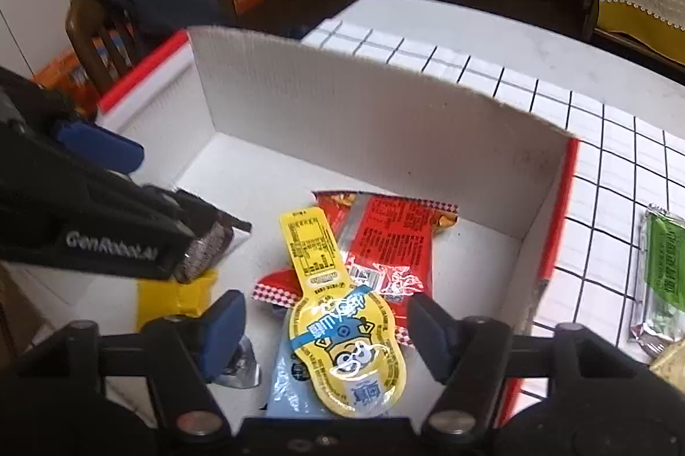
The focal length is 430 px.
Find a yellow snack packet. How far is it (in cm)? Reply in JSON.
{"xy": [341, 326], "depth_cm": 21.1}
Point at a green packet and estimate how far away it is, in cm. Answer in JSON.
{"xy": [661, 310], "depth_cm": 22.3}
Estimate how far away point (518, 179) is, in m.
0.25
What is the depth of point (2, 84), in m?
0.14
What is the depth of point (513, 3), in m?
1.88
